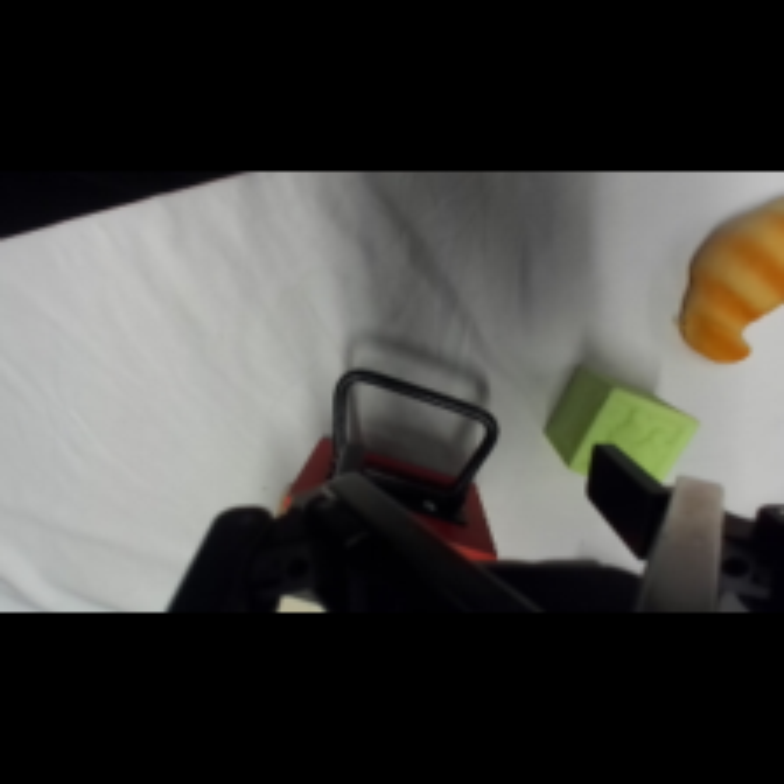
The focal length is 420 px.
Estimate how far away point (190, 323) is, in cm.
29.6
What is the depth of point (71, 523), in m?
0.348
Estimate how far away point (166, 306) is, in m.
0.293
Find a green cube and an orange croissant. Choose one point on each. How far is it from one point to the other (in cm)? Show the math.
Green cube: at (593, 411), depth ≈ 24.8 cm
Orange croissant: at (740, 274), depth ≈ 24.1 cm
Difference across the image ≈ 11.2 cm
Depth difference = 24.8 - 24.1 = 0.7 cm
Straight-line distance = √(difference across the image² + depth difference²) = √(11.2² + 0.7²) = 11.2 cm
